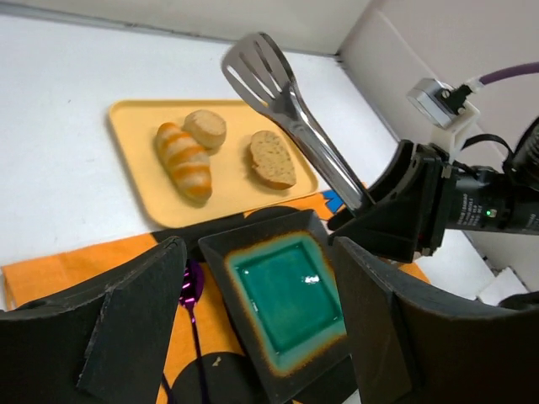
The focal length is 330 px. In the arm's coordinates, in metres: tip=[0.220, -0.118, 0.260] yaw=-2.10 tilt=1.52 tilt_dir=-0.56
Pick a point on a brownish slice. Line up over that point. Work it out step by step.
Brownish slice: pixel (272, 162)
Spot straight below the gripper: (154, 353)
Offset right in the image ≈ 0.126 m
Offset up in the image ≈ 0.300 m
Image right, in the arm's axes = (cos(yaw), sin(yaw)) = (cos(-2.10), sin(-2.10)) = (-0.505, -0.863)
Image up, in the arm's axes = (-sin(yaw), cos(yaw)) = (0.863, -0.505)
Move = offset right · image right + offset up · image up = 0.126 · (-0.505, -0.863) + 0.300 · (0.863, -0.505) = (0.195, -0.260) m
Target = tip + move = (0.220, -0.118) + (0.195, -0.260) = (0.415, -0.378) m
Distance to move = √(0.195² + (-0.260)²) = 0.325 m
Already lined up (within 0.02 m)? 0.325 ≥ 0.02, so no
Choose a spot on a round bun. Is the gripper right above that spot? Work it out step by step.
Round bun: pixel (206, 126)
Spot straight below the gripper: (154, 353)
Offset right in the image ≈ 0.010 m
Offset up in the image ≈ 0.310 m
Image right, in the arm's axes = (cos(yaw), sin(yaw)) = (cos(-2.10), sin(-2.10)) = (-0.505, -0.863)
Image up, in the arm's axes = (-sin(yaw), cos(yaw)) = (0.863, -0.505)
Move = offset right · image right + offset up · image up = 0.010 · (-0.505, -0.863) + 0.310 · (0.863, -0.505) = (0.262, -0.165) m
Target = tip + move = (0.220, -0.118) + (0.262, -0.165) = (0.482, -0.283) m
Distance to move = √(0.262² + (-0.165)²) = 0.310 m
Lined up (within 0.02 m)? 0.310 ≥ 0.02, so no
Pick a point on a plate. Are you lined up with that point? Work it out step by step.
Plate: pixel (270, 265)
Spot straight below the gripper: (154, 353)
Offset right in the image ≈ 0.131 m
Offset up in the image ≈ 0.124 m
Image right, in the arm's axes = (cos(yaw), sin(yaw)) = (cos(-2.10), sin(-2.10)) = (-0.505, -0.863)
Image up, in the arm's axes = (-sin(yaw), cos(yaw)) = (0.863, -0.505)
Move = offset right · image right + offset up · image up = 0.131 · (-0.505, -0.863) + 0.124 · (0.863, -0.505) = (0.041, -0.176) m
Target = tip + move = (0.220, -0.118) + (0.041, -0.176) = (0.261, -0.294) m
Distance to move = √(0.041² + (-0.176)²) = 0.181 m
Lined up (within 0.02 m)? 0.181 ≥ 0.02, so no
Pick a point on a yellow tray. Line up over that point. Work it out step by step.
Yellow tray: pixel (136, 118)
Spot straight below the gripper: (154, 353)
Offset right in the image ≈ -0.088 m
Offset up in the image ≈ 0.315 m
Image right, in the arm's axes = (cos(yaw), sin(yaw)) = (cos(-2.10), sin(-2.10)) = (-0.505, -0.863)
Image up, in the arm's axes = (-sin(yaw), cos(yaw)) = (0.863, -0.505)
Move = offset right · image right + offset up · image up = -0.088 · (-0.505, -0.863) + 0.315 · (0.863, -0.505) = (0.316, -0.083) m
Target = tip + move = (0.220, -0.118) + (0.316, -0.083) = (0.536, -0.201) m
Distance to move = √(0.316² + (-0.083)²) = 0.327 m
Already lined up (within 0.02 m)? 0.327 ≥ 0.02, so no
